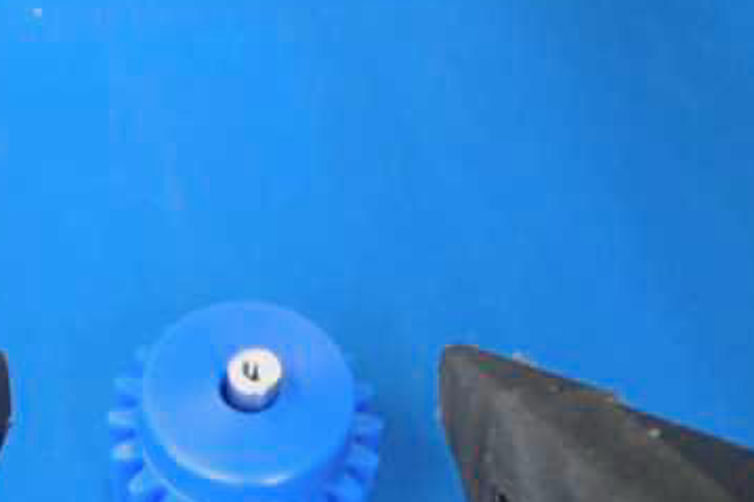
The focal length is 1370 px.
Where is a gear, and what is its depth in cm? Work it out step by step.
Location: (246, 427)
Endpoints: (112, 449), (377, 449)
Size in the image = 377 - 112 = 265 px
Actual size: about 6.1 cm
Depth = focal length * actual size / size in the image = 1370 * 6.1 / 265 = 31.5 cm
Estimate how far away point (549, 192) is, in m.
0.41
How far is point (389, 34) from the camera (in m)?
0.44
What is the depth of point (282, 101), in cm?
42.0
